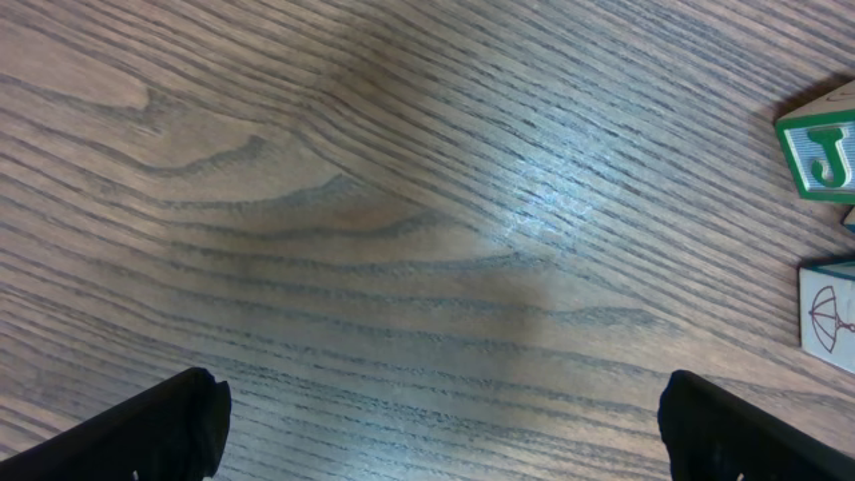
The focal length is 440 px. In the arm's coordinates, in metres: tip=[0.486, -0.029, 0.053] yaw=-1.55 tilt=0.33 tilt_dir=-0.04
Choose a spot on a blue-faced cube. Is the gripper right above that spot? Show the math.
Blue-faced cube: at (815, 128)
Going straight down, the gripper lands at: (422, 316)
Gap right in the image ≈ 0.114 m
Gap up in the image ≈ 0.063 m
Image right, in the arm's axes = (cos(yaw), sin(yaw)) = (cos(-1.55), sin(-1.55)) = (0.021, -1.000)
Image up, in the arm's axes = (-sin(yaw), cos(yaw)) = (1.000, 0.021)
Move = gap right · image right + gap up · image up = 0.114 · (0.021, -1.000) + 0.063 · (1.000, 0.021) = (0.065, -0.113) m
Target = tip + move = (0.486, -0.029) + (0.065, -0.113) = (0.551, -0.142) m
Length of the move = √(0.065² + (-0.113)²) = 0.130 m
Lined up (within 0.02 m)? 0.130 ≥ 0.02, so no
